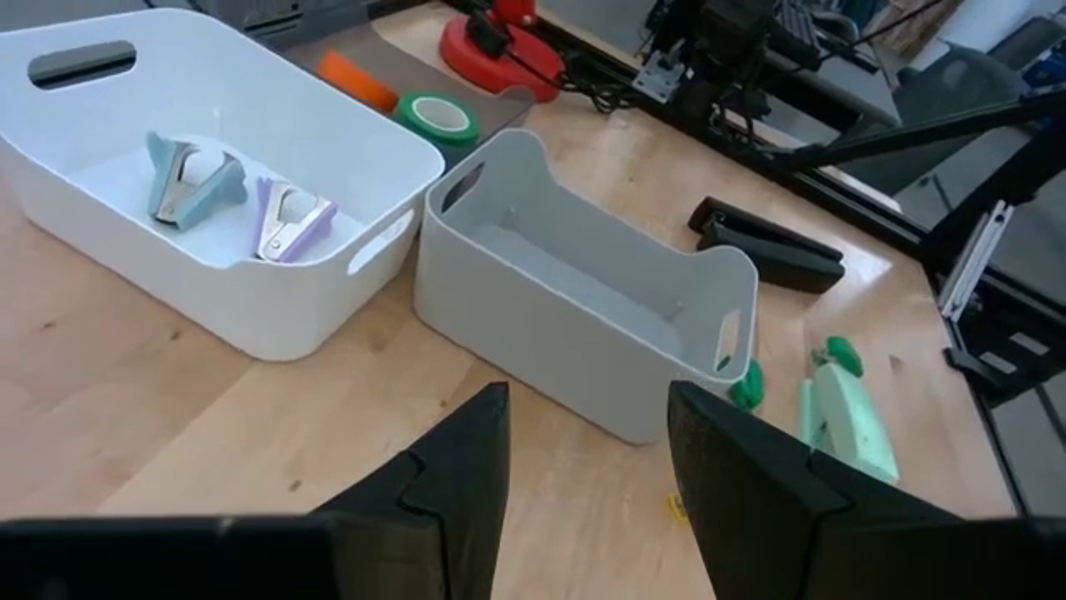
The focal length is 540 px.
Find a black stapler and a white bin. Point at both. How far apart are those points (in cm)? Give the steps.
Black stapler: at (797, 264), depth: about 50.2 cm
White bin: at (209, 89), depth: about 34.8 cm
Gap across the image: about 46.8 cm
Depth gap = 50.2 - 34.8 = 15.4 cm
Distance = sqrt(gap across the image^2 + depth gap^2) = sqrt(46.8^2 + 15.4^2) = 49.3 cm
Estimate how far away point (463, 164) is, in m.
0.317
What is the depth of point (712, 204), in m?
0.505
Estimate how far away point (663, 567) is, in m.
0.281
